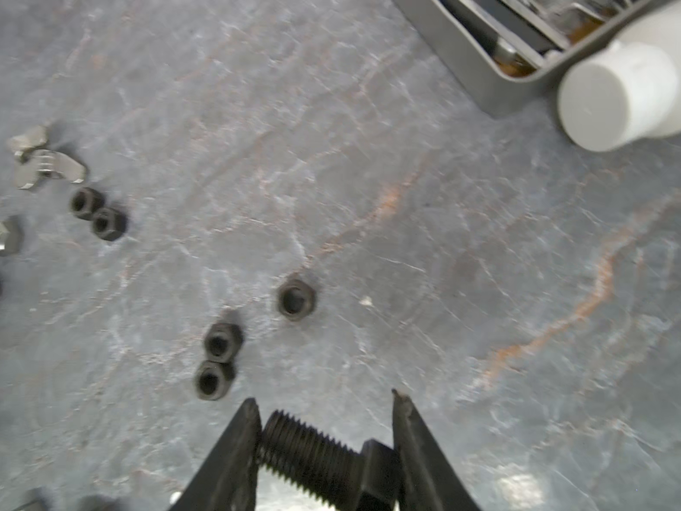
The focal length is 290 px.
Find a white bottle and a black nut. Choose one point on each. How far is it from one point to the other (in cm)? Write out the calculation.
White bottle: pixel (650, 87), depth ≈ 11.7 cm
Black nut: pixel (109, 222), depth ≈ 21.9 cm
Difference across the image ≈ 29.6 cm
Depth difference = 21.9 - 11.7 = 10.2 cm
Distance = √(difference across the image² + depth difference²) = √(29.6² + 10.2²) = 31.3 cm
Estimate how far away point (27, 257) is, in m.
0.24
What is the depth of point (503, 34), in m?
0.15
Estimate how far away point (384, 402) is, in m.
0.16
